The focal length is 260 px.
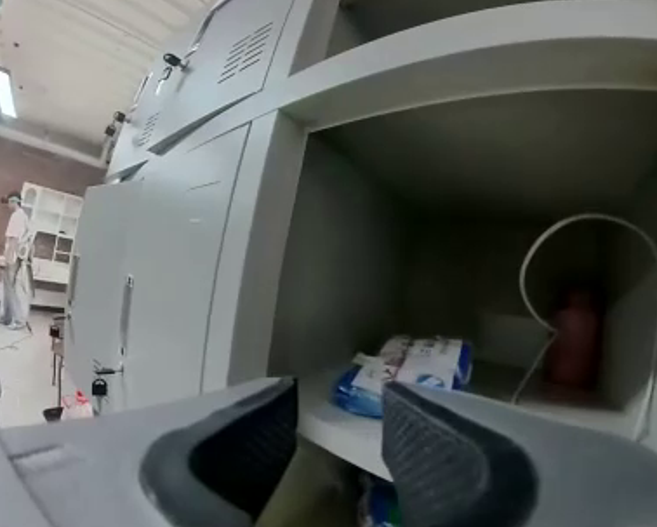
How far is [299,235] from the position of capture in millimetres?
232

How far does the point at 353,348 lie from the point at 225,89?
1.093 ft

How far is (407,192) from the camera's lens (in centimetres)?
35.4

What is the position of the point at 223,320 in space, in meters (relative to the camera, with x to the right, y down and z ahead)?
(-0.068, 0.037, 0.162)

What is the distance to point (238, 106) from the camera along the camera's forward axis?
7.88 inches

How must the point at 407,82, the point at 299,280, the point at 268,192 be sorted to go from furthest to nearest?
the point at 299,280, the point at 268,192, the point at 407,82

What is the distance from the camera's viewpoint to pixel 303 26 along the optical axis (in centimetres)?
17.1

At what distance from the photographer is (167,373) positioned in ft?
0.677

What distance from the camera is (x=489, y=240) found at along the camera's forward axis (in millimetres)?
428

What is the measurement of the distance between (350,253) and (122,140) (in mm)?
599

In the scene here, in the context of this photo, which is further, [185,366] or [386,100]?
[185,366]

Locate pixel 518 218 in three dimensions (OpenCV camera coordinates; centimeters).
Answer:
(30.1, -6.9, 35.7)

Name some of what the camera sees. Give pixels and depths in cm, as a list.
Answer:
- blue-white packet (407,364): 20.6 cm

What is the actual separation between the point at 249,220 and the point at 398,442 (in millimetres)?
142

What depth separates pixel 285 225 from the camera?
0.173 meters

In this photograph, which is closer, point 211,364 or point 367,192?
point 211,364

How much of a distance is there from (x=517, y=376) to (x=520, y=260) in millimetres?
194

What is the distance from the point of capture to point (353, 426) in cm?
17.2
